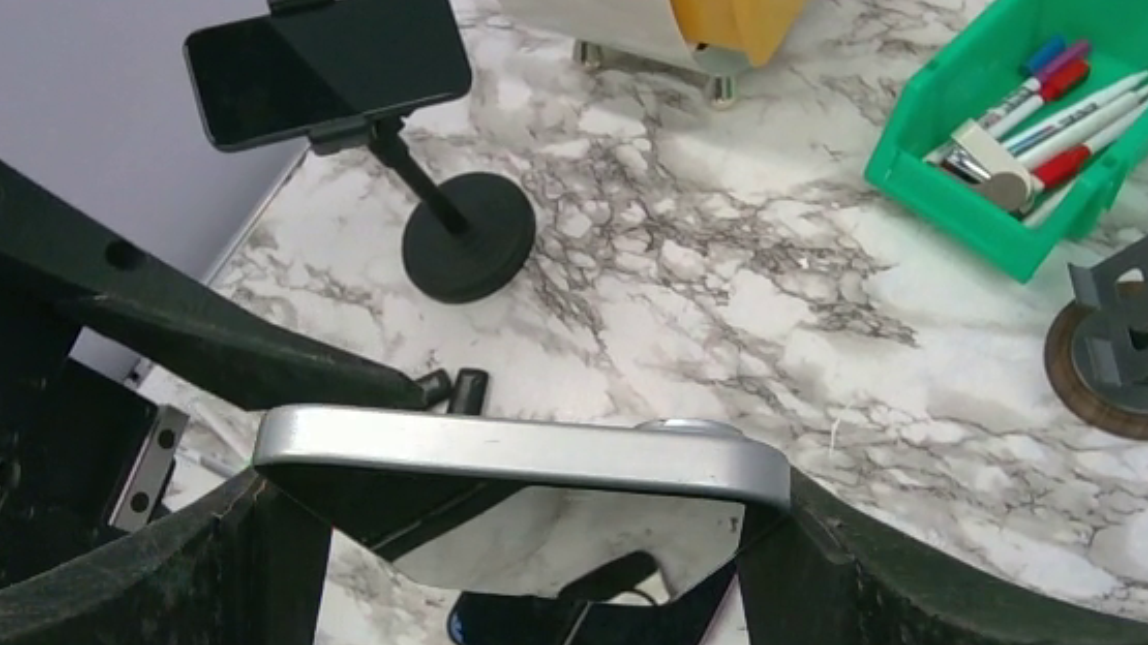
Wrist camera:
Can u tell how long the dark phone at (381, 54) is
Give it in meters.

about 0.144 m

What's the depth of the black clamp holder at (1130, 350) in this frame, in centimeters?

about 39.6 cm

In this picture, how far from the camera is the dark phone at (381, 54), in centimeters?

about 44.6 cm

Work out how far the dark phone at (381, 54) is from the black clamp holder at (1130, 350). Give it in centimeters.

about 41.7 cm

